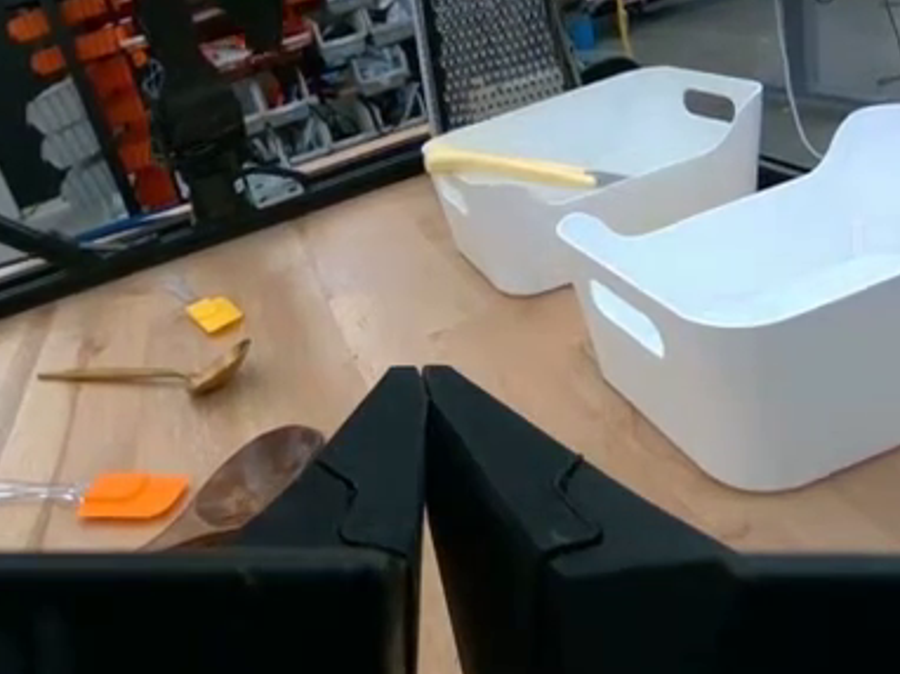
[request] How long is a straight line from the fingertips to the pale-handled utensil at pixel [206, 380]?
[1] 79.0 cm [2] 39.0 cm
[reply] 2
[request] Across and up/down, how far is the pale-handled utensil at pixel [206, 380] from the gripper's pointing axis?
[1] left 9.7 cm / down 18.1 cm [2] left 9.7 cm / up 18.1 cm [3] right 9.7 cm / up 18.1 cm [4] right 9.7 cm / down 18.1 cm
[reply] 1
